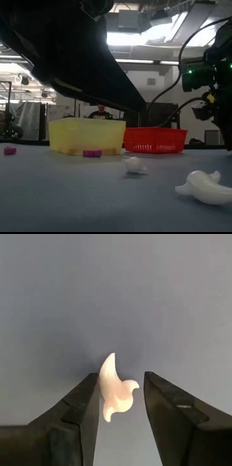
the white ghost trinket located at (114, 390) distance to camera (metres): 0.111
the point at (24, 325) depth (metres): 0.089
viewer distance to the point at (118, 315) (metres): 0.101
the point at (97, 278) observed depth (metres): 0.090
camera depth of the point at (56, 401) (metres): 0.112
the point at (130, 322) vs the point at (216, 337) nearer: point at (130, 322)
